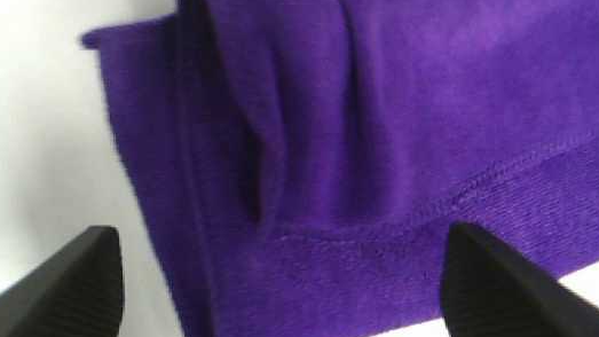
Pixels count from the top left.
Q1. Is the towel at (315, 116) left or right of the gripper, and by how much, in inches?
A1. right: 0.4in

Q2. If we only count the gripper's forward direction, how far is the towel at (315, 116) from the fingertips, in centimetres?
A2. ~5.3cm

